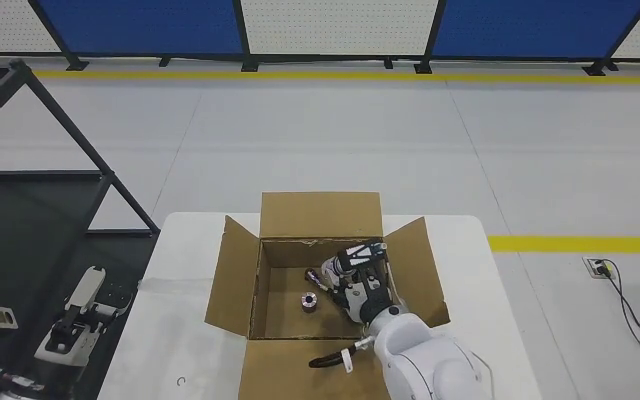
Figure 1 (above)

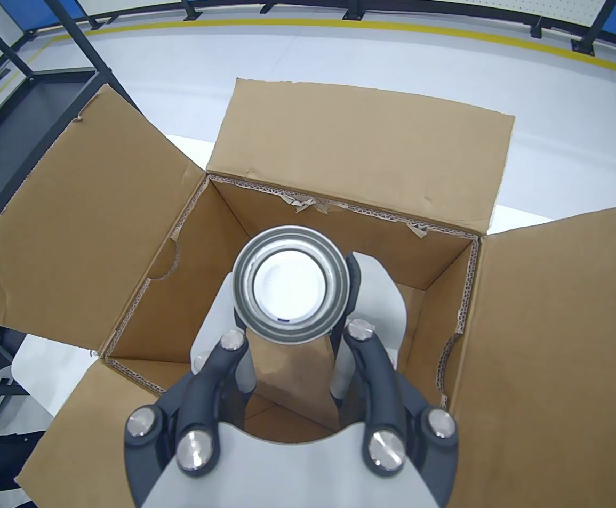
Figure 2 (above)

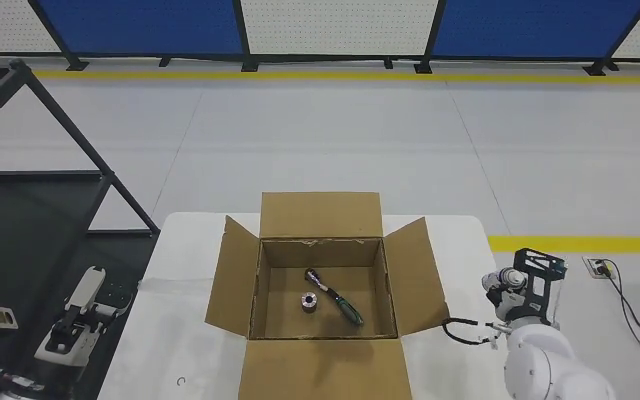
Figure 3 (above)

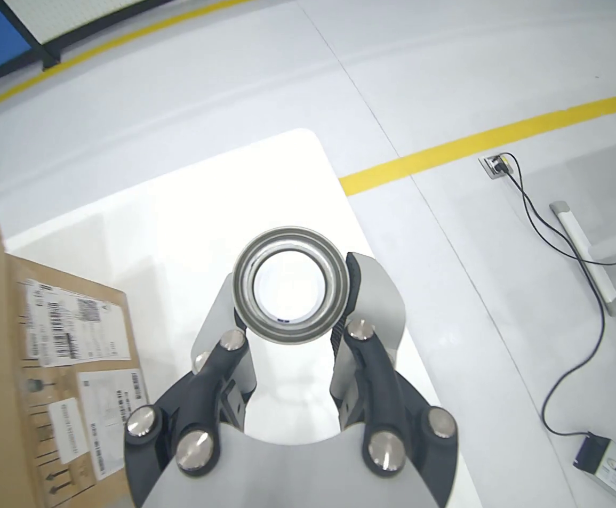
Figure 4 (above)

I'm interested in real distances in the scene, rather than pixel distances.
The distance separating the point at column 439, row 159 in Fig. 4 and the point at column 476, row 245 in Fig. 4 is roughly 16in.
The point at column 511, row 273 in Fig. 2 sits 7in from the camera.
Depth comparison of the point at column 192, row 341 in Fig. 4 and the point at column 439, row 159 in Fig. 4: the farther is the point at column 439, row 159 in Fig. 4.
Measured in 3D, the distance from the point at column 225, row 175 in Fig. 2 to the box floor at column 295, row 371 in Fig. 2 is 11in.
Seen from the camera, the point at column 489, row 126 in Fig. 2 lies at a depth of 10in.
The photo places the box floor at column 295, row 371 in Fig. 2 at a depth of 14in.
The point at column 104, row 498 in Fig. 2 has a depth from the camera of 7in.
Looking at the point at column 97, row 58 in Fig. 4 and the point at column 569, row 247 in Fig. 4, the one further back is the point at column 97, row 58 in Fig. 4.
